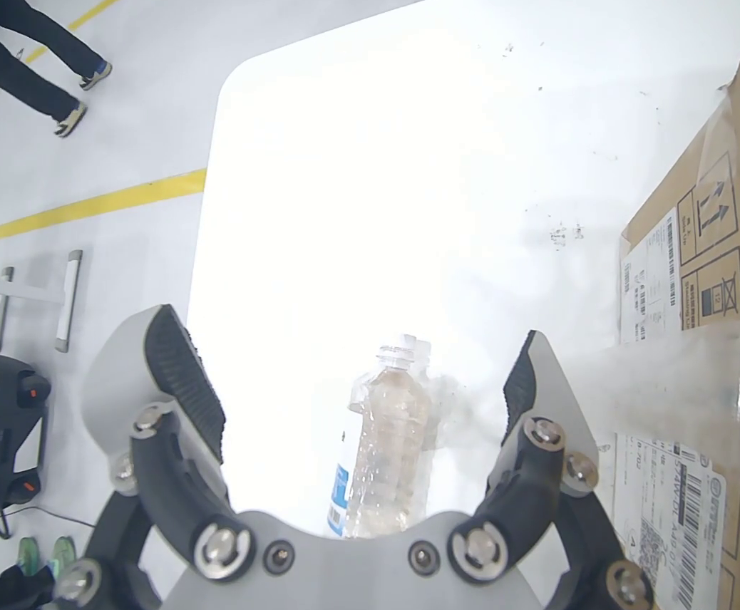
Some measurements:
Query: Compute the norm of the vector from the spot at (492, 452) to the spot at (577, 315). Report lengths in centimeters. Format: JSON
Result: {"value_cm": 12.8}
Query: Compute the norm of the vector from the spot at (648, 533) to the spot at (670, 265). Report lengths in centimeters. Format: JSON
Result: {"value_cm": 14.3}
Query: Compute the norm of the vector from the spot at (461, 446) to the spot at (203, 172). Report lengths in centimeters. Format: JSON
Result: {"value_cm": 143.6}
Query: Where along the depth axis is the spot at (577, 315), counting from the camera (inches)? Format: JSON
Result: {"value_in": 10.6}
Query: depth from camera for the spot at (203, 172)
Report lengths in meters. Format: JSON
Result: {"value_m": 1.331}
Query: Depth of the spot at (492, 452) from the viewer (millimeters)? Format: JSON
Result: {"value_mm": 273}
